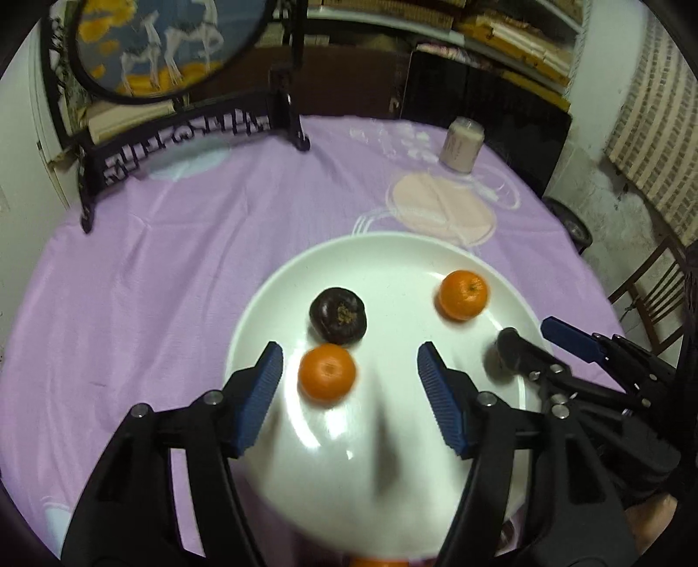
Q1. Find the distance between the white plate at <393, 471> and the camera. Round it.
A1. I'd estimate 6in.

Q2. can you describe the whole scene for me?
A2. a gripper with black arms and blue pads is reaching over a big white plate with small oranges and dark round fruit on it. the plate sits on a table with a purple cloth, along with a can and a round decorative piece on a dark carved stand. behind the table there are cluttered shelves, and a wooden chair and a patterned cloth are off to the right.

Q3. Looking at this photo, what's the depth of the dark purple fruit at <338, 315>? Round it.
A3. Somewhere near 7in.

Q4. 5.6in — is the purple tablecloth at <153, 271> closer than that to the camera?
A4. no

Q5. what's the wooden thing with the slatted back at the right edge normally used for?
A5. it's a chair, so it's used for sitting on.

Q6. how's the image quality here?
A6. a bit soft and blurry, with some glare

